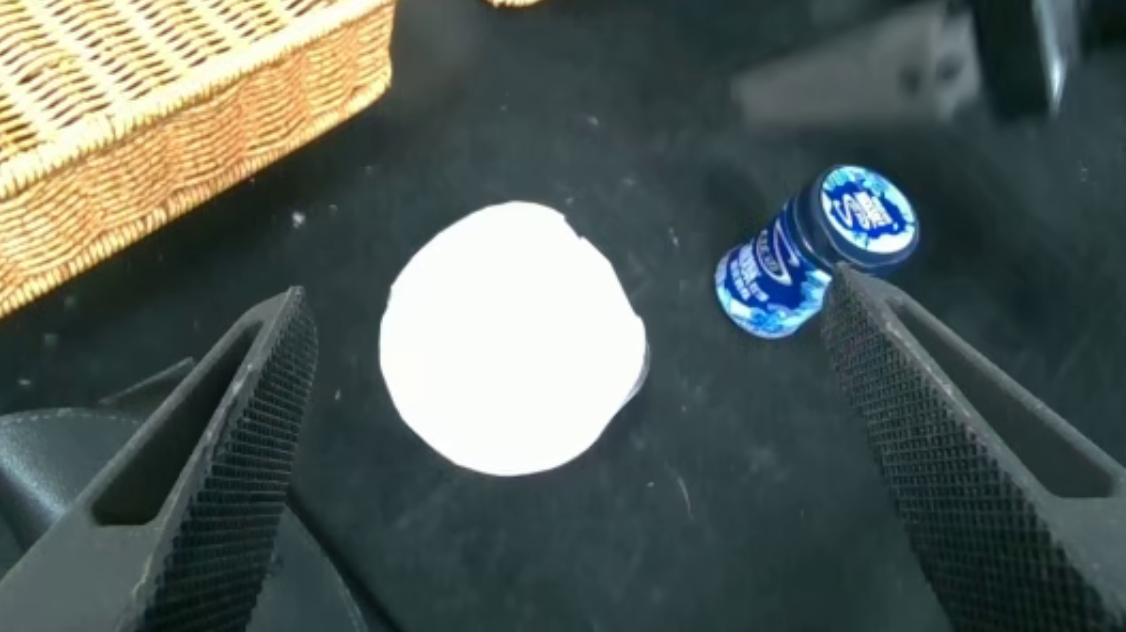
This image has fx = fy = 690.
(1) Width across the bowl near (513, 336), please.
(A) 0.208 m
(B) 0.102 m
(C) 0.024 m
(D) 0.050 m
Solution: (B)
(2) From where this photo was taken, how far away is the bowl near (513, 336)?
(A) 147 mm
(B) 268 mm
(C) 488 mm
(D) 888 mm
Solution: (B)
